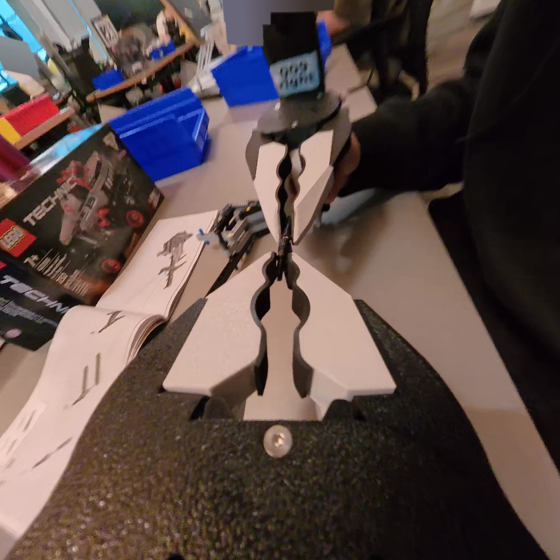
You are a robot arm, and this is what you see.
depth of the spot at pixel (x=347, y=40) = 32.7 inches
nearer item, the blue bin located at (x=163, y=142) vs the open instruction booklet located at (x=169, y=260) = The open instruction booklet
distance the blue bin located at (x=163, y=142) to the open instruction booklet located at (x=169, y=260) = 11.5 inches
